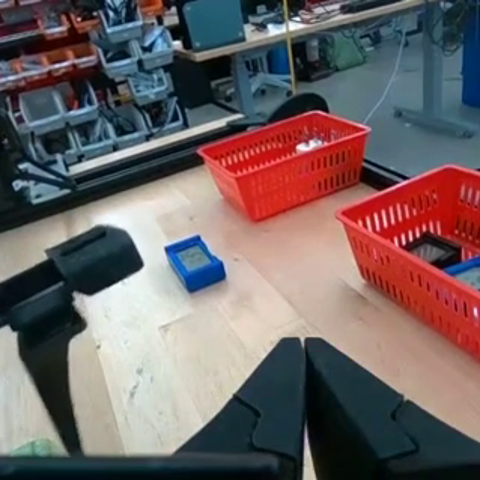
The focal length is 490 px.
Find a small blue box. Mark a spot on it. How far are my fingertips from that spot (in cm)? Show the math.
Where the fingertips would meet: pixel (302, 356), depth ~ 10.9 cm
Small blue box: pixel (199, 268), depth ~ 40.1 cm
Ahead = object depth - fingertip depth = 40.1 - 10.9 = 29.2 cm
Right of the fingertips ~ -5.6 cm
Down from the fingertips ~ -2.2 cm
Total distance = sqrt(ahead**2 + right**2 + down**2) = sqrt(29.2**2 + (-5.6)**2 + (-2.2)**2) = 29.8 cm
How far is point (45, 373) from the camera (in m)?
0.211
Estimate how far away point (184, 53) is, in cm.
199.8
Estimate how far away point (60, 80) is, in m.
2.163
